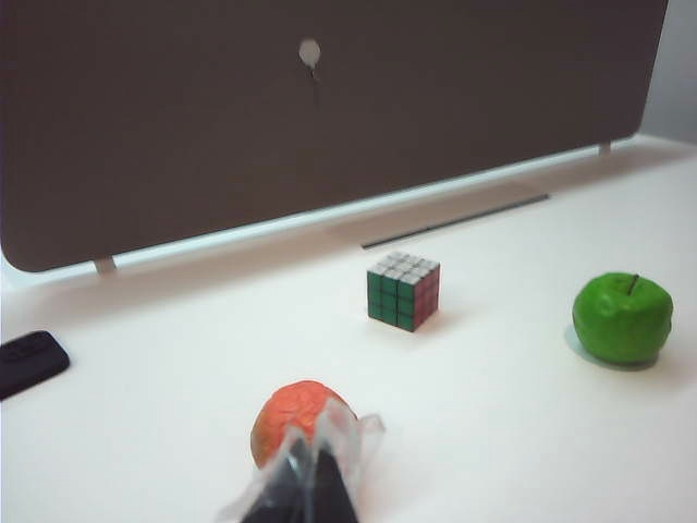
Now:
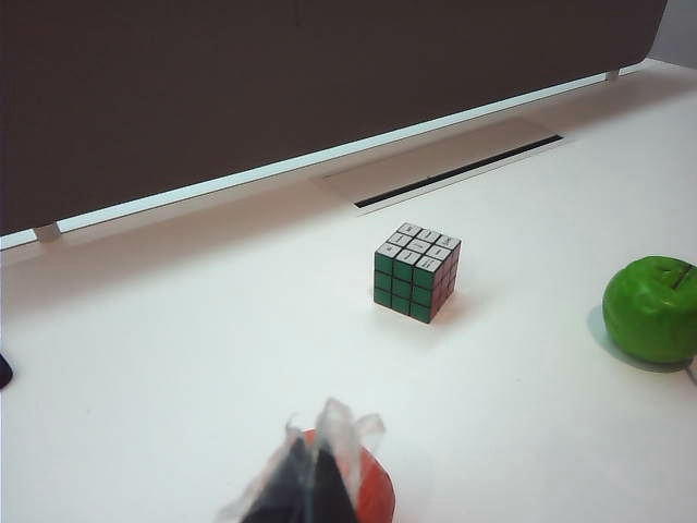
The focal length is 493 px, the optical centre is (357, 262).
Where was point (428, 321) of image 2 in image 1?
[413, 330]
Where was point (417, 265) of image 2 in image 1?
[401, 280]
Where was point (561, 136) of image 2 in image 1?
[550, 197]
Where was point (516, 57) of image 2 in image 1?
[508, 131]
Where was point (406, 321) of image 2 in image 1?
[394, 331]
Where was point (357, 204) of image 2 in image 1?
[363, 246]
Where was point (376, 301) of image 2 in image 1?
[370, 315]
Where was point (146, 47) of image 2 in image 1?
[195, 119]
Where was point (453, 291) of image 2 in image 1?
[437, 309]
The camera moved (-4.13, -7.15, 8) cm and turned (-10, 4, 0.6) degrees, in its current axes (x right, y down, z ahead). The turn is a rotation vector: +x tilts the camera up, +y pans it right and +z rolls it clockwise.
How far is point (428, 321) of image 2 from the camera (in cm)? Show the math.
Same point in image 1: (413, 330)
Lens distortion: small
Without the rotation = (413, 330) rotated by (10, -4, -0.6) degrees = (378, 243)
Shift in y = 243 - 321 = -78 px
Pixels from centre = 243 - 262 = -19 px
Depth = (focal length * move down - pixels from centre * move ahead) / shift = (493 * (-7.15) - (-19) * 8) / (-78) = (-3524.95 - (-152)) / (-78) = -3372.95 / (-78) = 43.2 cm
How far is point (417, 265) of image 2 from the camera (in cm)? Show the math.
Same point in image 1: (401, 280)
Lens distortion: small
Without the rotation = (401, 280) rotated by (10, -4, -0.6) degrees = (366, 193)
Shift in y = 193 - 265 = -72 px
Pixels from centre = 193 - 262 = -69 px
Depth = (focal length * move down - pixels from centre * move ahead) / shift = (493 * (-7.15) - (-69) * 8) / (-72) = (-3524.95 - (-552)) / (-72) = -2972.95 / (-72) = 41.3 cm
